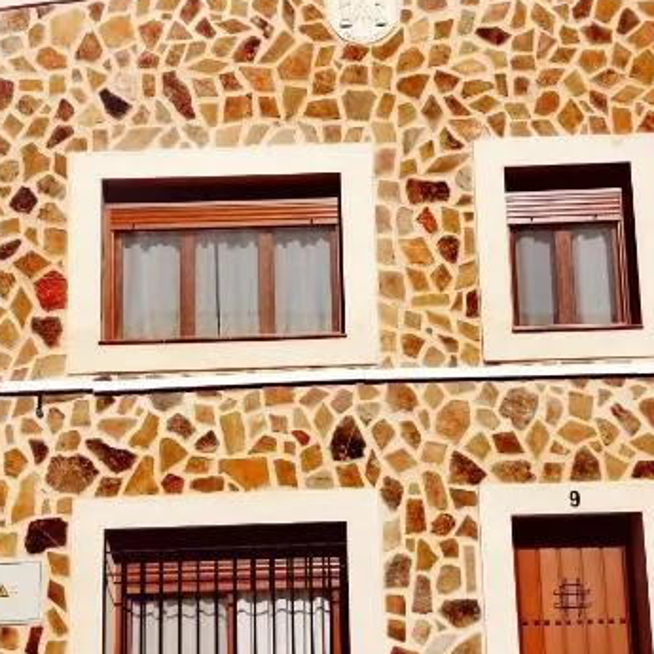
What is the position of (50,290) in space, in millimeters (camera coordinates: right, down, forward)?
(-1985, -257, 8400)

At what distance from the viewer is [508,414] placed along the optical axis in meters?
8.06

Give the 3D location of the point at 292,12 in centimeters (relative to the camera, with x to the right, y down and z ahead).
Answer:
(-25, -236, 879)

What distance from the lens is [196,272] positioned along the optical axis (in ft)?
28.4

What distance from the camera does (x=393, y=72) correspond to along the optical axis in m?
8.66

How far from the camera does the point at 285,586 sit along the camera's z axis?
8.05 meters

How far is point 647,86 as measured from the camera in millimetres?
8611

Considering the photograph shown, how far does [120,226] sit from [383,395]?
7.73 feet

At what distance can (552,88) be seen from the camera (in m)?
8.61

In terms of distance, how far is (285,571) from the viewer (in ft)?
26.5

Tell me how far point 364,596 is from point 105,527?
183cm

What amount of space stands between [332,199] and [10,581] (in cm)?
354

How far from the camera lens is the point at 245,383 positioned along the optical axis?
8152 millimetres

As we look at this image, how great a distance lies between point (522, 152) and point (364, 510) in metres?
2.85

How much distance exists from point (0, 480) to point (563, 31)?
206 inches

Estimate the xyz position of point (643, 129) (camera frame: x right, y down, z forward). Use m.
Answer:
(2.33, -1.45, 8.52)

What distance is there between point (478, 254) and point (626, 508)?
6.77 ft

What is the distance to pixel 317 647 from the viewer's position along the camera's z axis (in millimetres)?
7950
